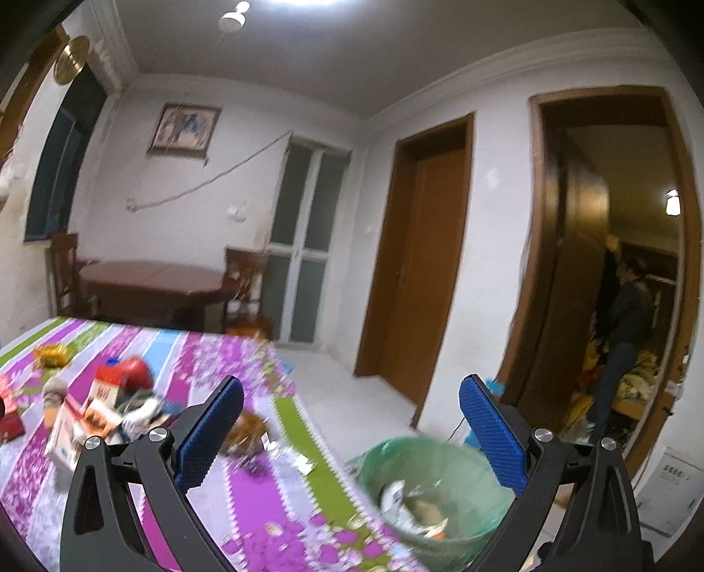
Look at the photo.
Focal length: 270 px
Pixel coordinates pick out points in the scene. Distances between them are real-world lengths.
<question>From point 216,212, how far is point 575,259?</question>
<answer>2.77 metres.</answer>
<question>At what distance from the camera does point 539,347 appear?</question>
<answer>1.21 metres.</answer>
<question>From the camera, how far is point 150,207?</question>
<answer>1.80 metres.</answer>
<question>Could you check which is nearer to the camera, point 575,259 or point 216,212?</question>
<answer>Point 575,259.</answer>
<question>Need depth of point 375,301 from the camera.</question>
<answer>2.31 metres.</answer>
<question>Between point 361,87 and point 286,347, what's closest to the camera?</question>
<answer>Point 361,87.</answer>
